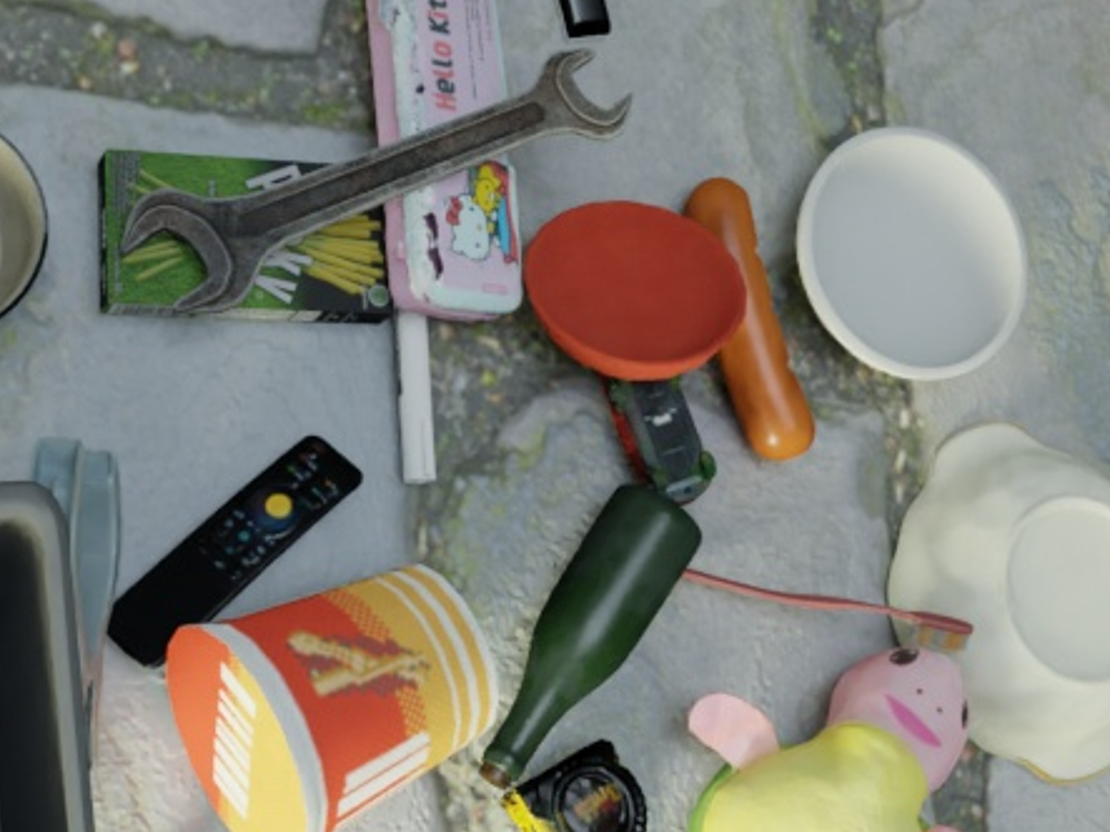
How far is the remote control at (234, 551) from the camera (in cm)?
115.8
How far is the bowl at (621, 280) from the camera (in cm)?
124.5
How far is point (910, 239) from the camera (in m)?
1.313
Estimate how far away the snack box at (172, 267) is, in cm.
119.0
